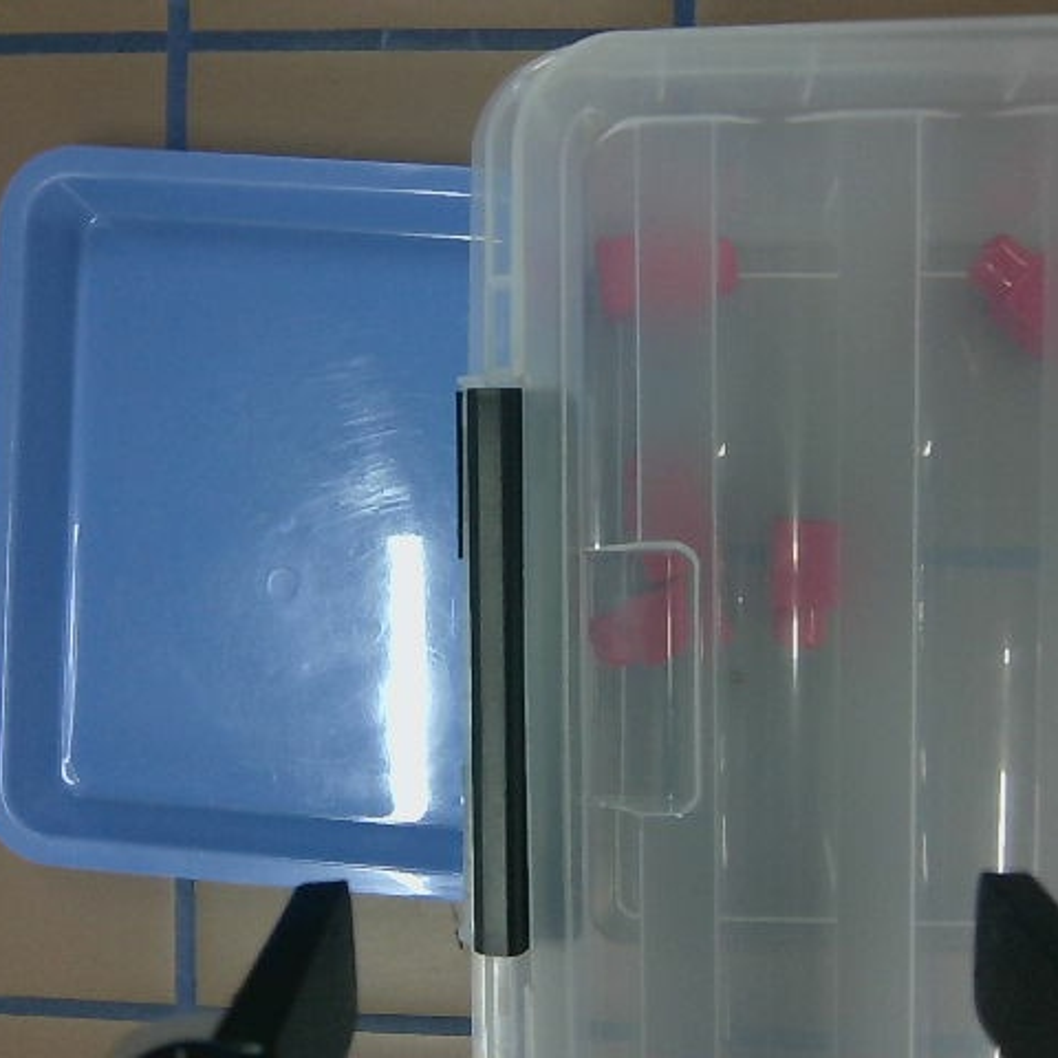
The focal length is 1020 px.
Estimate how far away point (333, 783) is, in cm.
49.6
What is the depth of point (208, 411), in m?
0.49
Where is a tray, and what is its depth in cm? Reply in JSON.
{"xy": [243, 505], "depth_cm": 49.0}
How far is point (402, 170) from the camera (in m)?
0.46
